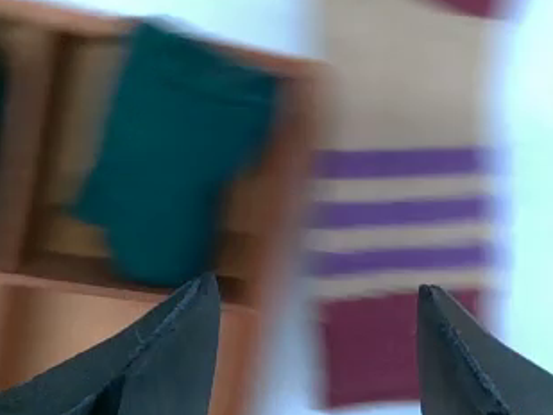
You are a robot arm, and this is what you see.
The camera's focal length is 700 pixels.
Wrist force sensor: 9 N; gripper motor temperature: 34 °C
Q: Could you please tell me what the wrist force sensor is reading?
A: It reads 9 N.
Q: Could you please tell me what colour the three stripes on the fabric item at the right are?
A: The three stripes are purple.
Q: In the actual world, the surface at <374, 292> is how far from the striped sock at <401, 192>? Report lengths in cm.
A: It's about 4.3 cm.
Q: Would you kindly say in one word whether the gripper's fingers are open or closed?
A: Open
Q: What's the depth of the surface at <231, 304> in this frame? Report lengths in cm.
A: 27.8 cm.
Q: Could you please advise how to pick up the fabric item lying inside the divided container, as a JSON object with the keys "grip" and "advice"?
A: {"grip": "gentle pinch", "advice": "Pinch a raised fold of the fabric and lift straight up, keeping the fingers clear of the container's sides."}
